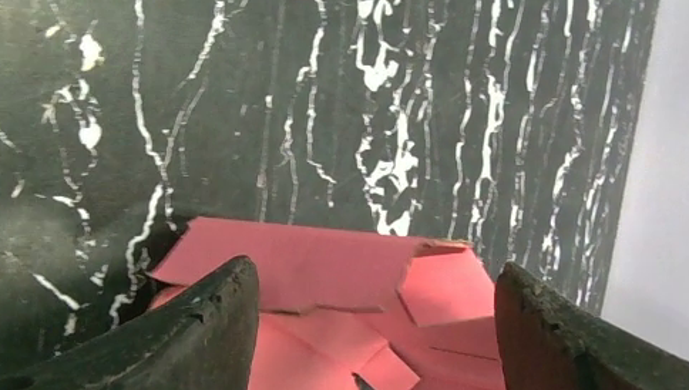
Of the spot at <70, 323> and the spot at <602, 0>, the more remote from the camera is the spot at <602, 0>.
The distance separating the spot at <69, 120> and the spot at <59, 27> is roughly 2.4 centimeters.
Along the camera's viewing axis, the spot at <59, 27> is 16.2 centimeters out.
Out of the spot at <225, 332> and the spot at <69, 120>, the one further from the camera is the spot at <69, 120>.
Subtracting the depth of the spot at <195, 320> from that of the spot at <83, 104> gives 6.6 centimeters.
